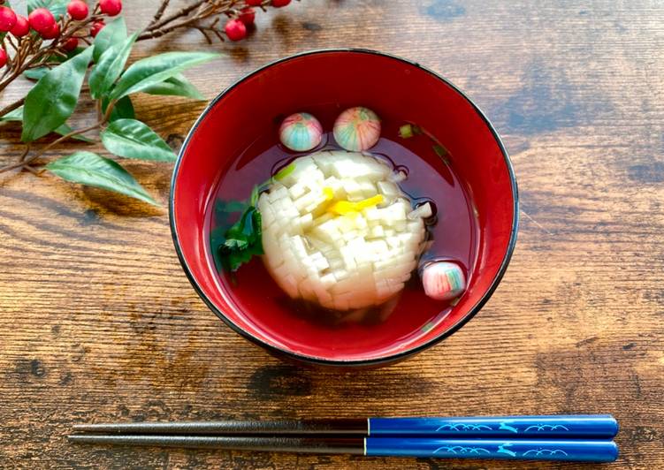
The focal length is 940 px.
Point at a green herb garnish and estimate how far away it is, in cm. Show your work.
Location: (243, 229)
Edges: (221, 268), (293, 162)
Span in pixels = sqrt((293 - 221)**2 + (268 - 162)**2) = 128 px
Physical span ~ 5.0 cm
Depth = focal length * physical span / span in pixels = 940 * 5.0 / 128 = 36.7 cm
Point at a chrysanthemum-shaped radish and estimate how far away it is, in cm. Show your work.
Location: (339, 230)
Edges: (269, 187), (410, 274)
Span in pixels = sqrt((410 - 269)**2 + (274 - 187)**2) = 166 px
Physical span ~ 6.4 cm
Depth = focal length * physical span / span in pixels = 940 * 6.4 / 166 = 36.2 cm
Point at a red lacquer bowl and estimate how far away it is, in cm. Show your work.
Location: (382, 97)
Edges: (172, 185), (515, 182)
Span in pixels = sqrt((515 - 172)**2 + (185 - 182)**2) = 343 px
Physical span ~ 12.8 cm
Depth = focal length * physical span / span in pixels = 940 * 12.8 / 343 = 35.1 cm
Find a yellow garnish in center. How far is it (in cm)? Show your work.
Location: (354, 206)
Edges: (327, 210), (383, 198)
Span in pixels = sqrt((383 - 327)**2 + (210 - 198)**2) = 57 px
Physical span ~ 2.2 cm
Depth = focal length * physical span / span in pixels = 940 * 2.2 / 57 = 36.3 cm
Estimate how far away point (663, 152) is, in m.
0.397
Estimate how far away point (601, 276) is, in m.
0.375
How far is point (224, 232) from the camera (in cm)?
36.5
